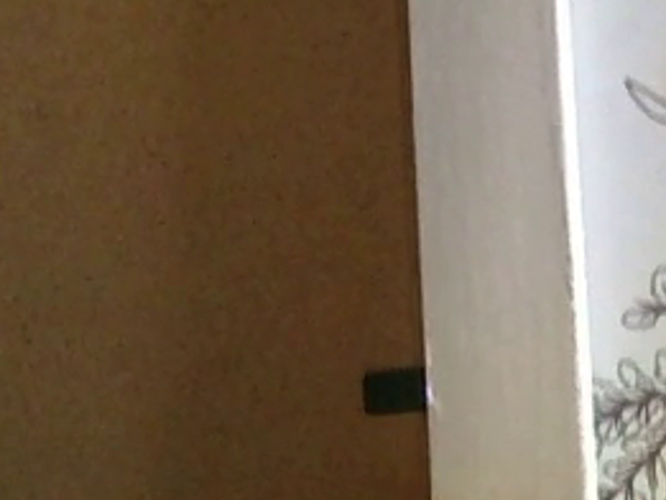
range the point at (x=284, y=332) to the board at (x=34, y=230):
3.0 cm.
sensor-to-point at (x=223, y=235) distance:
10.9 cm.
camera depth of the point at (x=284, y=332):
10.6 cm.
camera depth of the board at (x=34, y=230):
11.4 cm.
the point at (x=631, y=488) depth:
10.5 cm.
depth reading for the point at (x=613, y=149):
10.7 cm.
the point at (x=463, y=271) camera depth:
9.7 cm.
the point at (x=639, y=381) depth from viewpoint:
10.5 cm.
